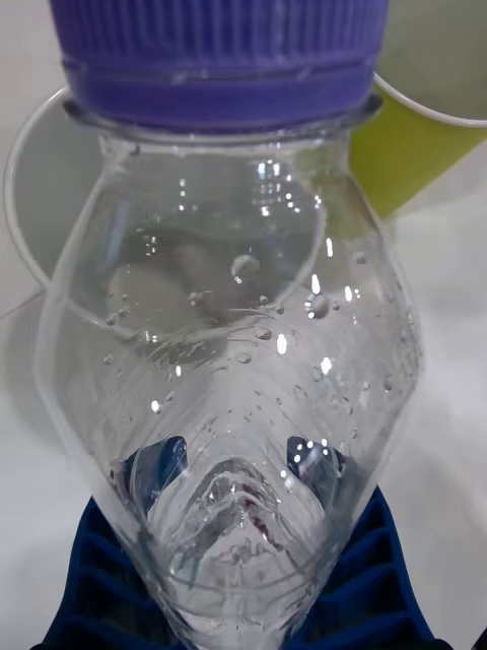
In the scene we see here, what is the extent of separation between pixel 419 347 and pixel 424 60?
1.094ft

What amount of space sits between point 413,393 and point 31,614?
1.531 ft

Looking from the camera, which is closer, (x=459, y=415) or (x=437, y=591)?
(x=437, y=591)

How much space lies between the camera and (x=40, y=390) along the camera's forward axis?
1.395 feet

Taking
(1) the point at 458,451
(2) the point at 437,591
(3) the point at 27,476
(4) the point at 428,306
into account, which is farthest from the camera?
(4) the point at 428,306

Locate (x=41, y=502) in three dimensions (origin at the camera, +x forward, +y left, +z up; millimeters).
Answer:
(397, 202, -176)

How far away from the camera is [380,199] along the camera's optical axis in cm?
45.0

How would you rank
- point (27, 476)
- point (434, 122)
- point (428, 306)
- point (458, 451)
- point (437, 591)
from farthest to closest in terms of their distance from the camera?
point (428, 306) → point (458, 451) → point (437, 591) → point (27, 476) → point (434, 122)

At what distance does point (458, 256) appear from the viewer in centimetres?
55.7

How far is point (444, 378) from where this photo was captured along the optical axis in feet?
1.654

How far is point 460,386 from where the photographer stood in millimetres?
505

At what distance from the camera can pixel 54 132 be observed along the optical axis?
0.272 metres

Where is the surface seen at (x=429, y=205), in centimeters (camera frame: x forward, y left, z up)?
(57.2, -27.1, 17.5)

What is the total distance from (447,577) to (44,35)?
85.2 cm

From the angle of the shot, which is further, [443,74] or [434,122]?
[443,74]

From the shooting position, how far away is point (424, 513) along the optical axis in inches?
17.90

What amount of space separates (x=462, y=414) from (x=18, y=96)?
0.698 metres

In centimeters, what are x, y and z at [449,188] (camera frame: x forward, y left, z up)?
(58.6, -30.8, 20.5)

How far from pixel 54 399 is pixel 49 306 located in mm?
106

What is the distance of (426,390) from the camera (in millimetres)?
496

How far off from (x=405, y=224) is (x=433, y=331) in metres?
0.155

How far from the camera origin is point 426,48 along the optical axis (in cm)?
43.3

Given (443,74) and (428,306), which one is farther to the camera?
(428,306)
